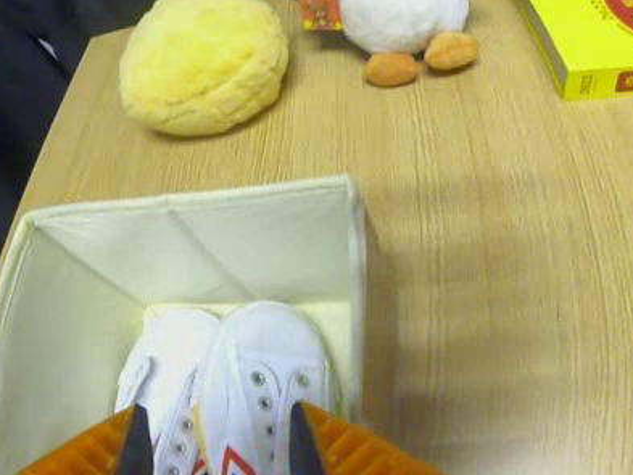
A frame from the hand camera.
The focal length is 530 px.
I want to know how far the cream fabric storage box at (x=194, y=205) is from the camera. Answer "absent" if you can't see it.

around 0.246 m

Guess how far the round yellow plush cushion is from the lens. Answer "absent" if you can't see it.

around 0.398 m

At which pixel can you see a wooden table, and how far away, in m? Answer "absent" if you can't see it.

(x=612, y=292), 0.332 m

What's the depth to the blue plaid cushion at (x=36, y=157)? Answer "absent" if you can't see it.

absent

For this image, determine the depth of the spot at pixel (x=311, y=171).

around 0.443 m

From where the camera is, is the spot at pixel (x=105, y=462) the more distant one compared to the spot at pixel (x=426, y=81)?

nope

